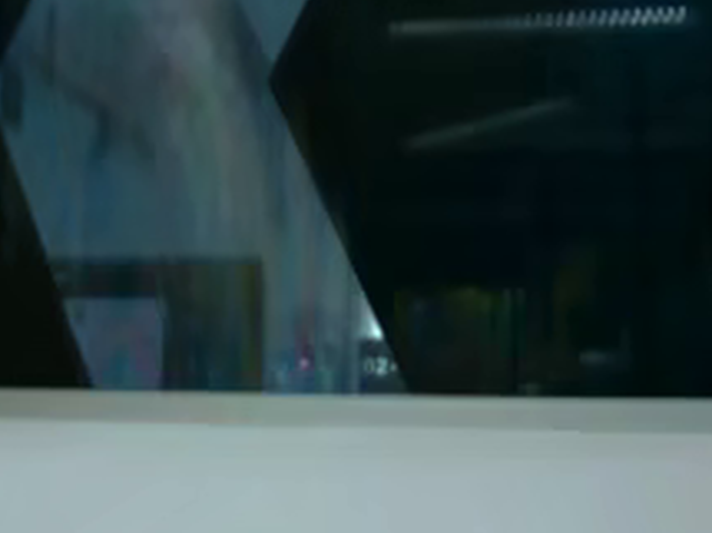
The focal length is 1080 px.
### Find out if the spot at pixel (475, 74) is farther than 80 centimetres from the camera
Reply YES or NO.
NO

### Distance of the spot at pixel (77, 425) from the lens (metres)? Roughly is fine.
0.67 metres

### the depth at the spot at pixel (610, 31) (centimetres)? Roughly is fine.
65 centimetres

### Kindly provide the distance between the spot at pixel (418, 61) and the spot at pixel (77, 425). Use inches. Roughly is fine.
12 inches

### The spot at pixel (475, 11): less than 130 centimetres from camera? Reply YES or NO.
YES

